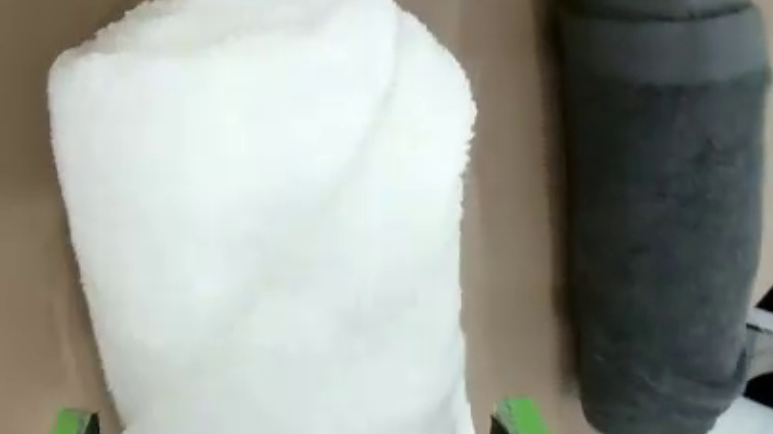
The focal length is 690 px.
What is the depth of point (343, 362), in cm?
12.2
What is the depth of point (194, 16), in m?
0.11
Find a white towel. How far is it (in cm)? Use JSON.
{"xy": [270, 312], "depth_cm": 11.7}
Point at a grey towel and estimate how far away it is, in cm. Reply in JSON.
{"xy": [661, 197], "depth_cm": 21.4}
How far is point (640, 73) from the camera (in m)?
0.20
